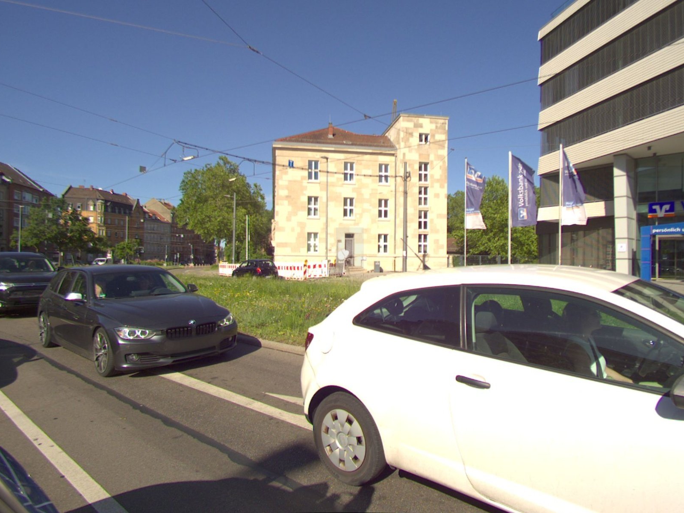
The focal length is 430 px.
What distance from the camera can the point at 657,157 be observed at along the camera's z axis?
28.7 meters

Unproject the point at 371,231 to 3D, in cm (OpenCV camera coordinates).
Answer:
(301, -248, 4317)

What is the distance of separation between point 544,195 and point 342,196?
18.4 metres

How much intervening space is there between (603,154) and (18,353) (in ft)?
106

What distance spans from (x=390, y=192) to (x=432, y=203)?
14.6 ft

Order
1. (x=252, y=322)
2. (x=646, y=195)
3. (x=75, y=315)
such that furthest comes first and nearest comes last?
1. (x=646, y=195)
2. (x=252, y=322)
3. (x=75, y=315)

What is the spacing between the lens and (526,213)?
22.8 meters

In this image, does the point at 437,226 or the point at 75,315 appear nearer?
the point at 75,315

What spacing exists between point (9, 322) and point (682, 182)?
3548cm

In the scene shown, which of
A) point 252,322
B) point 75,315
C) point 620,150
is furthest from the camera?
point 620,150

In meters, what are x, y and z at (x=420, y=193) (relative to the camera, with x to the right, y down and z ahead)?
(9.09, -7.11, 49.46)

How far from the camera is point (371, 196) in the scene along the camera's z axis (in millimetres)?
43220

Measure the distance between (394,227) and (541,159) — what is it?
14.8 m

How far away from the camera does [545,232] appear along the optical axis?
37.8m

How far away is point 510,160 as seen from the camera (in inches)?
907

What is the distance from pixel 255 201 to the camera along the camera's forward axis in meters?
68.8

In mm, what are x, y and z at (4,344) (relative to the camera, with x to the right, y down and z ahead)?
(-6042, 1533, 7697)

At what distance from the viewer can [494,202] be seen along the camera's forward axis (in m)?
65.8

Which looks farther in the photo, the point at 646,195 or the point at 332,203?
the point at 332,203

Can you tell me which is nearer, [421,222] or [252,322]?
[252,322]

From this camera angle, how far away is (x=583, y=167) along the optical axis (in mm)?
31948

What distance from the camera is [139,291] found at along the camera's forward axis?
7.48m

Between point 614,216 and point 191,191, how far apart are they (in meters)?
55.0
